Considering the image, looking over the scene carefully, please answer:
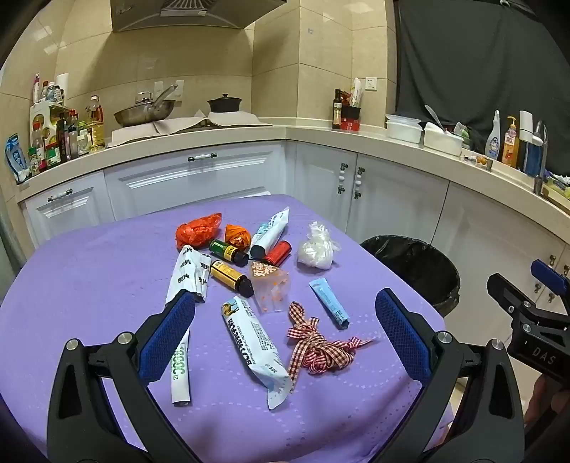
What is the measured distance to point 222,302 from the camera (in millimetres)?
258

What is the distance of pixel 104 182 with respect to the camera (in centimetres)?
56.1

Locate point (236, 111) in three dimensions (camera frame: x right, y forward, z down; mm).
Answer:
(-266, 1019, -630)

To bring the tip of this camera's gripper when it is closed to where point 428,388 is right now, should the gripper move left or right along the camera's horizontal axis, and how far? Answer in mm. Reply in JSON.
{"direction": "right", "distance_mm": 43}

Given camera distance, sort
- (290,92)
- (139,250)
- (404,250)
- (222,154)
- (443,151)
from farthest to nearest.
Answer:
(290,92)
(222,154)
(443,151)
(404,250)
(139,250)

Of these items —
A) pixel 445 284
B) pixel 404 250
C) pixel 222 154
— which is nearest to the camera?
pixel 445 284

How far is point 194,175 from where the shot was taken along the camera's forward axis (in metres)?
0.79

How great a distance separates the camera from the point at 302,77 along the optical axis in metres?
0.95

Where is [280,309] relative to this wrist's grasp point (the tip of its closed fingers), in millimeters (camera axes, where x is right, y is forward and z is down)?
(-7, 122, 60)

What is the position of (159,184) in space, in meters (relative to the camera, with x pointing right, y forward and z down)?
(-0.478, 0.713, -0.172)

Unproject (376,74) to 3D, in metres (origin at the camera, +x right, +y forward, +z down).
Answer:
(0.538, 0.994, -0.933)

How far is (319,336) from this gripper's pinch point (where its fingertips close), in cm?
10.2

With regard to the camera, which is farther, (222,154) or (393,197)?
(222,154)

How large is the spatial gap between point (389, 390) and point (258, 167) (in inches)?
37.28

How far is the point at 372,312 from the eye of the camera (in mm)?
247

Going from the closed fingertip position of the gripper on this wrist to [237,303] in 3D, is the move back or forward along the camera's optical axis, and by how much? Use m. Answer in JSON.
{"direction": "forward", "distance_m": 0.098}

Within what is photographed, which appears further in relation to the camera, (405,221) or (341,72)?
(341,72)

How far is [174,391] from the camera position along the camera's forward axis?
13.8 cm

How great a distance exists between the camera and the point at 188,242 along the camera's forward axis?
338 mm

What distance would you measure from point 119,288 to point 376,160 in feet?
2.48

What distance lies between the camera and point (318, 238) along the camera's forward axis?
326mm

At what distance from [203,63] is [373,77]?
1050 millimetres

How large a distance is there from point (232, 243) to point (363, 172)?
0.57 meters

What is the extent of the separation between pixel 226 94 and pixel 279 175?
538mm

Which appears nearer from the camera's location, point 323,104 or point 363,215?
point 363,215

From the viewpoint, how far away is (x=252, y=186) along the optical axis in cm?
98.5

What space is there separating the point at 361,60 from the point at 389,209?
42.13 inches
